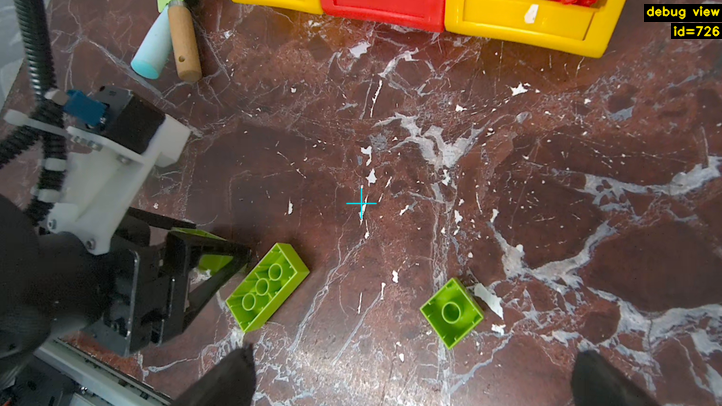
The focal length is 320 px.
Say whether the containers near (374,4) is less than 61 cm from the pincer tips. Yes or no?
yes
